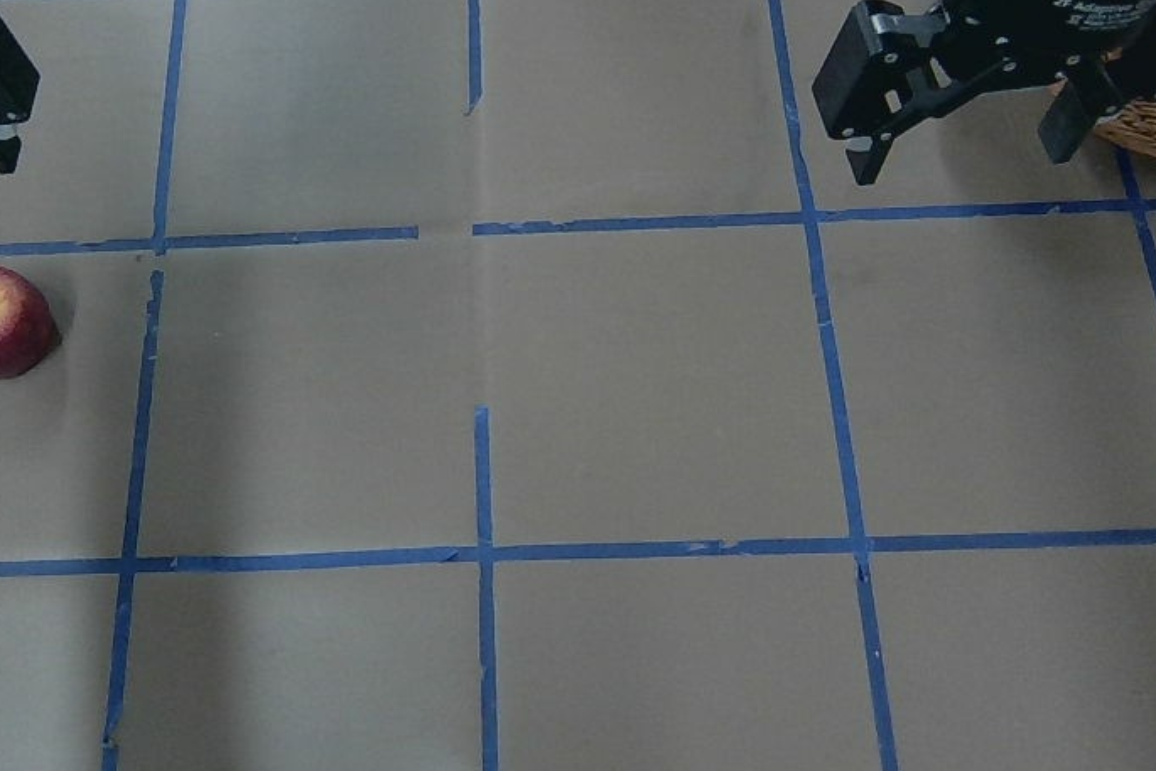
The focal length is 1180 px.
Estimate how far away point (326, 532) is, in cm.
79.6
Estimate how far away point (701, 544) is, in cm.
78.1
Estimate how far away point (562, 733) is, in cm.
73.7
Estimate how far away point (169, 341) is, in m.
0.86
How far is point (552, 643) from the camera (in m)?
0.76
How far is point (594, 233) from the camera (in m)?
0.87
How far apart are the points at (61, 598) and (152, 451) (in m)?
0.11
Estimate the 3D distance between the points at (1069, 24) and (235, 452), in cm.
59.4
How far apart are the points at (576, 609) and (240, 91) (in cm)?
47.4
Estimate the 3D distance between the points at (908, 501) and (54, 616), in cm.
57.3
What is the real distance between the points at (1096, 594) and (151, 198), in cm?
71.2
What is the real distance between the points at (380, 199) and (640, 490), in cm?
28.9
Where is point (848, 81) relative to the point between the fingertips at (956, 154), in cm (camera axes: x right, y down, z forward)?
-7.5, -2.4, -7.2
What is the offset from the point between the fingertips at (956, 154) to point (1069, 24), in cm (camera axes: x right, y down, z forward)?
-1.6, -3.6, -13.1
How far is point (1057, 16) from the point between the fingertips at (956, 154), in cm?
14.0
